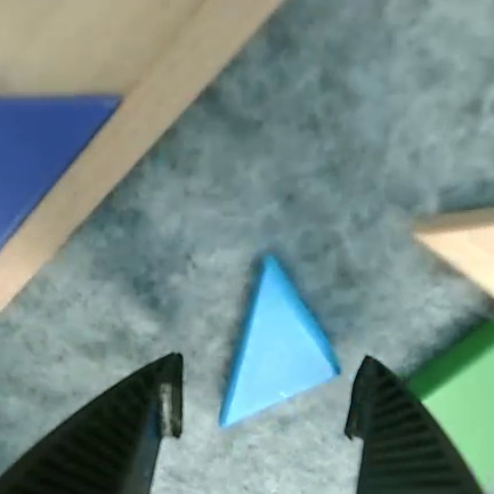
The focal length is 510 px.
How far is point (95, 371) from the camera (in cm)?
13.5
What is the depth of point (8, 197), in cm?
10.7
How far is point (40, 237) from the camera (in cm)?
11.1
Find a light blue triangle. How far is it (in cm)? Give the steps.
Pixel: (284, 358)
Edges: (242, 339), (338, 366)
Span in pixels = √((338 - 242)² + (366 - 339)²) = 100 px
Physical span ≈ 2.4 cm
Depth = focal length · physical span / span in pixels = 510 · 2.4 / 100 = 12.2 cm
